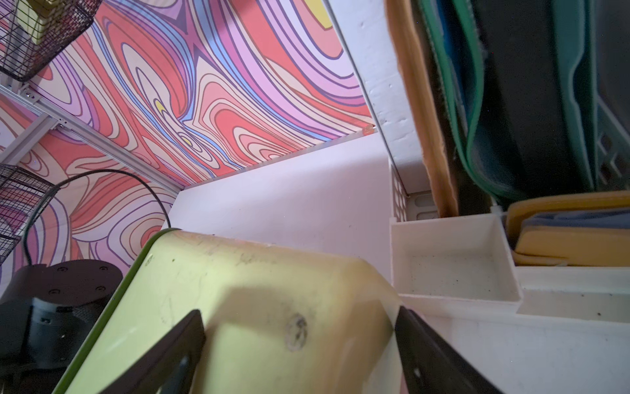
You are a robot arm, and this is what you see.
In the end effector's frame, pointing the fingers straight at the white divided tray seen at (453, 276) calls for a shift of 0.159m right and 0.090m down.
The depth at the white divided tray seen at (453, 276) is 0.237m.
